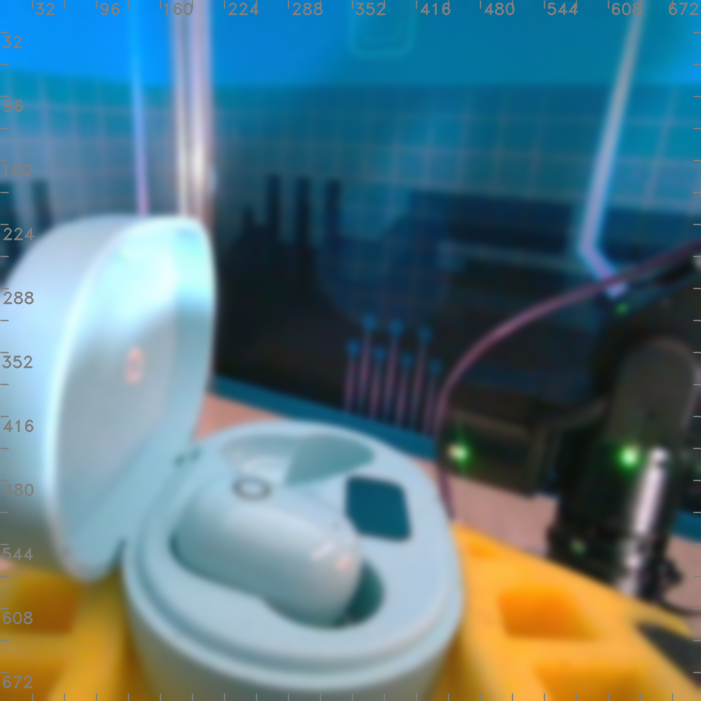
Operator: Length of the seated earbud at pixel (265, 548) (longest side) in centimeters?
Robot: 2.0cm
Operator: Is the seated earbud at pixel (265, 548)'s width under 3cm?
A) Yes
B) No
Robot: A
